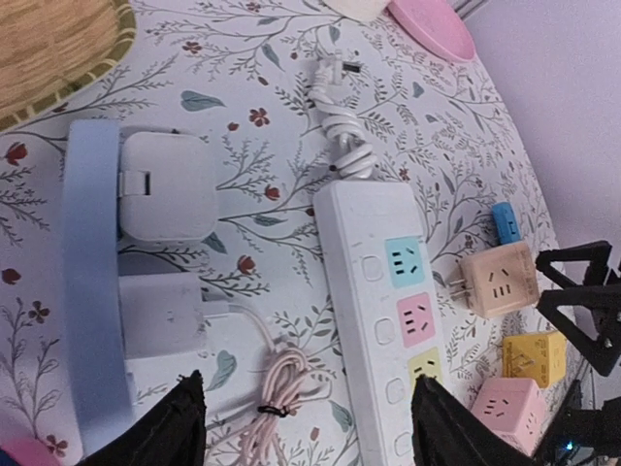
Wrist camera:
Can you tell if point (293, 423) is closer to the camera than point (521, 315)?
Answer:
Yes.
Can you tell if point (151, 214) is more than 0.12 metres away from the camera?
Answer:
Yes.
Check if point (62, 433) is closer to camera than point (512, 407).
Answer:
Yes.
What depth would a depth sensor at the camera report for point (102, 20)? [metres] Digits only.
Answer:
0.164
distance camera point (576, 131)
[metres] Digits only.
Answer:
0.436
